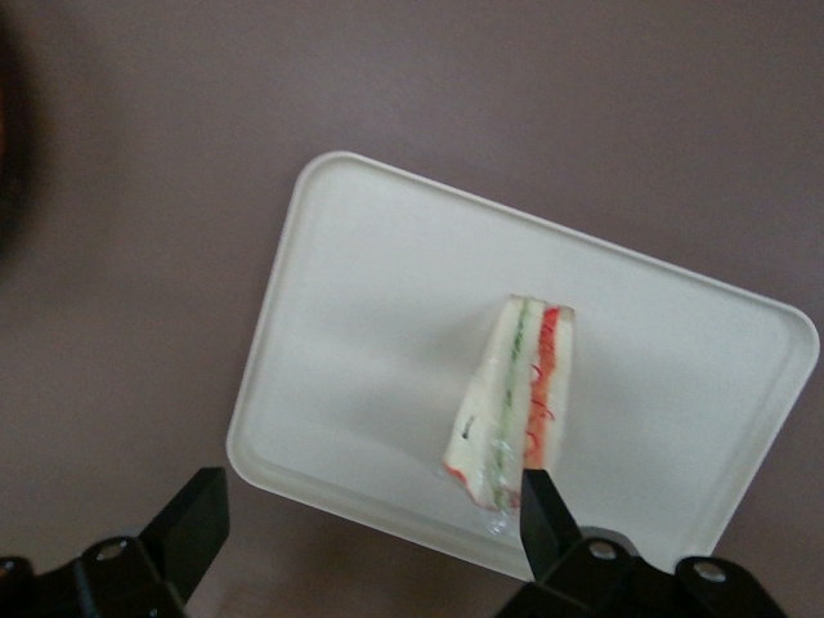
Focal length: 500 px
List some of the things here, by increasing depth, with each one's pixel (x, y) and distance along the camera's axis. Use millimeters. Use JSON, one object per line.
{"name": "wrapped sandwich", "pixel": [509, 420], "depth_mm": 322}
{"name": "white tray", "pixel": [386, 287], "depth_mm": 360}

